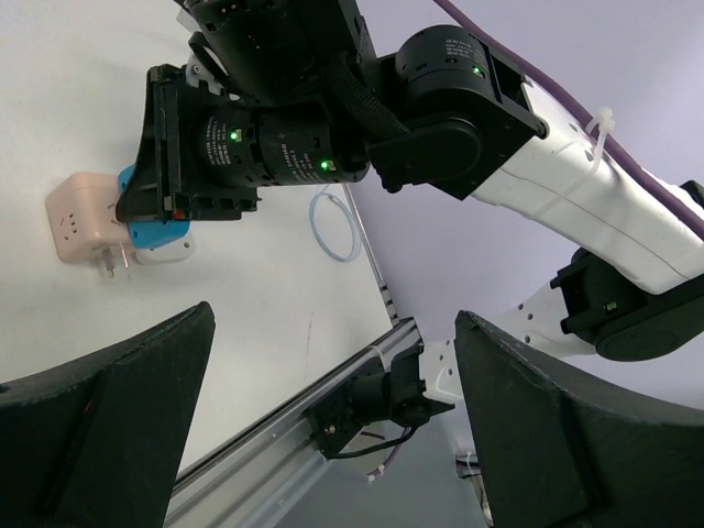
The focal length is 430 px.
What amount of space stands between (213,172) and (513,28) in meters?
0.632

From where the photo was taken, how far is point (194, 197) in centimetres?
27.8

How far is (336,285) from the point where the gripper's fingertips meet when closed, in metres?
0.525

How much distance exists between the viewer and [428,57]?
21.4cm

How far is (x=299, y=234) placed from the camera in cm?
63.5

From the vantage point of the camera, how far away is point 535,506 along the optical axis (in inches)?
3.31

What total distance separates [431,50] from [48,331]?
0.333 metres

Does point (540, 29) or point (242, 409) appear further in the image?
point (540, 29)

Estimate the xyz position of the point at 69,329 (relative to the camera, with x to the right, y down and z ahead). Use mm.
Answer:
(-222, 50, 337)

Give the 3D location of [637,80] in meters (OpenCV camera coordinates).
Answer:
(0.420, -0.272, 0.622)

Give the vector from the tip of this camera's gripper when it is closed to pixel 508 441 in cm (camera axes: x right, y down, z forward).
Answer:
(4.2, 2.3, -5.1)

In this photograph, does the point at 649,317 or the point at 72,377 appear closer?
the point at 72,377

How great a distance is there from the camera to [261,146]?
0.812ft

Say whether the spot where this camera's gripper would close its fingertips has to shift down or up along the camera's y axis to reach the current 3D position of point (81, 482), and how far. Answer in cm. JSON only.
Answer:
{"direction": "down", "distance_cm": 2.2}

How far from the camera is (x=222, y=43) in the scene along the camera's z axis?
19.4 cm

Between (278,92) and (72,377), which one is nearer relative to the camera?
(72,377)

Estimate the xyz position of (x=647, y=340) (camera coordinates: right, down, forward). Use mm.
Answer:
(237, 59, 340)

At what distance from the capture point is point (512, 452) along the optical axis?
96 millimetres

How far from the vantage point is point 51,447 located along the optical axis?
0.070m

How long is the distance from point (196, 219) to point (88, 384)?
0.221 m

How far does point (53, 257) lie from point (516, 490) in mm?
376

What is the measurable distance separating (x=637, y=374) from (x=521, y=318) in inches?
14.94

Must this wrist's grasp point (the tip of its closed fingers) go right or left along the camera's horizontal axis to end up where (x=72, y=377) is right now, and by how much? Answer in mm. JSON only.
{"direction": "left", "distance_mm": 49}

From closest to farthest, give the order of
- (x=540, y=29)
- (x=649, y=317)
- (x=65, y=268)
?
(x=649, y=317), (x=65, y=268), (x=540, y=29)

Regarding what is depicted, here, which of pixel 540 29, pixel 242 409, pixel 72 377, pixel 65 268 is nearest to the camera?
pixel 72 377

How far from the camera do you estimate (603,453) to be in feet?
0.202

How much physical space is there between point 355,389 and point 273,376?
12.8cm
